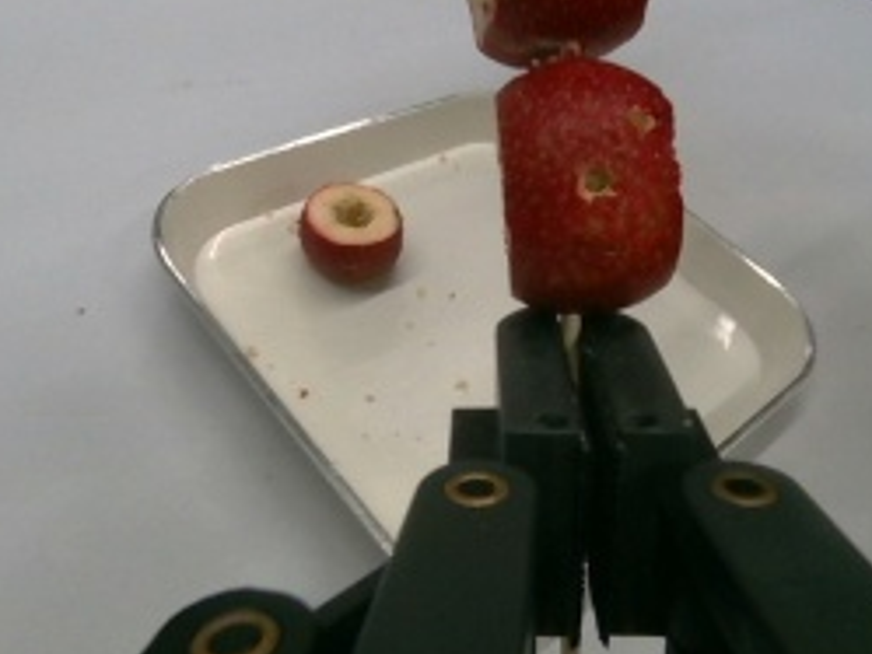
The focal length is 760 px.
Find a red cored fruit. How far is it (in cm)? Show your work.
Pixel: (593, 176)
Opposite edges: (580, 56), (601, 310)
Apparent size = √((601 - 580)² + (310 - 56)²) = 255 px
Physical size ≈ 3.1 cm
Depth = focal length · physical size / apparent size = 760 · 3.1 / 255 = 9.2 cm
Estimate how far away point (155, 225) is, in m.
0.197
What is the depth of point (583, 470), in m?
0.080
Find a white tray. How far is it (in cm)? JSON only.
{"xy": [358, 358], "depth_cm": 20.3}
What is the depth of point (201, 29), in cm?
29.8
